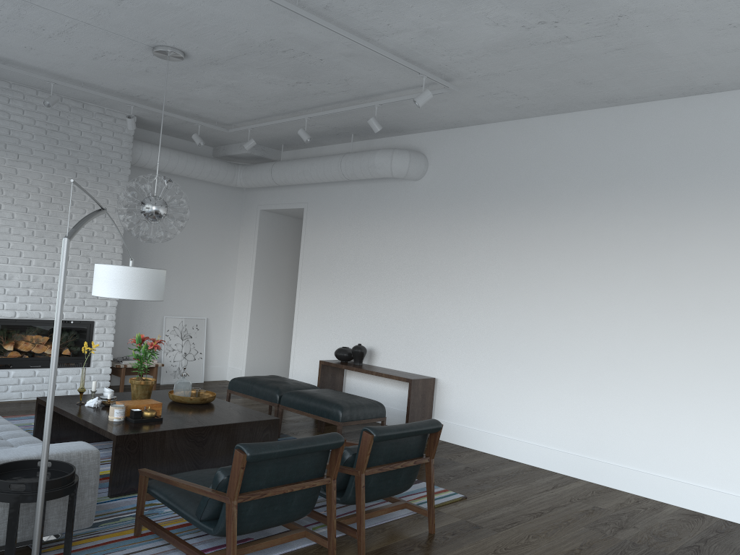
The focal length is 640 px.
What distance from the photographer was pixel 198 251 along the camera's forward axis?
343 inches

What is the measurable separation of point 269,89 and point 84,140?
2.41m

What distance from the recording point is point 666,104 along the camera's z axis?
5243 mm

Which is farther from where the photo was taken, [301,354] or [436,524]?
[301,354]

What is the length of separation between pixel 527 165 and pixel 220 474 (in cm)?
426

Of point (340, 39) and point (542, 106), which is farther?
point (542, 106)

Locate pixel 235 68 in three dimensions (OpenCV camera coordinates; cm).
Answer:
(-113, -177, 542)

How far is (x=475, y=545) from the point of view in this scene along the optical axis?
12.5 feet

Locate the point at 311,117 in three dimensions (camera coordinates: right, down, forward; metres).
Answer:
(-0.59, -1.62, 6.49)

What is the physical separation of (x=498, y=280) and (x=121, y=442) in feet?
12.1

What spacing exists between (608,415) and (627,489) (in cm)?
59

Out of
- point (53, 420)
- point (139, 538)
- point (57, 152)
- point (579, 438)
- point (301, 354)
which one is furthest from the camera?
point (301, 354)

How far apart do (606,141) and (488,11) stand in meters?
2.15

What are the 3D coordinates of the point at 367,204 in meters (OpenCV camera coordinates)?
(-0.03, -0.86, 7.50)

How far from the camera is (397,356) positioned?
7.01m

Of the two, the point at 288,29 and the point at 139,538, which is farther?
the point at 288,29

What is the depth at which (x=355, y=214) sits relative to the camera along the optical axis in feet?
25.0

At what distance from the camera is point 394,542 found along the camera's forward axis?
3734mm

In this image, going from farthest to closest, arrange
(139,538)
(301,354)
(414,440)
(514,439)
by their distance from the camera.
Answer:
(301,354) > (514,439) > (414,440) > (139,538)

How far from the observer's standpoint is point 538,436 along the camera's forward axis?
580 centimetres

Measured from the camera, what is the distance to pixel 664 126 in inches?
206

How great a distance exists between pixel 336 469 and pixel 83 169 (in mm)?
5145

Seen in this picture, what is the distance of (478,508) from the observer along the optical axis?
448cm
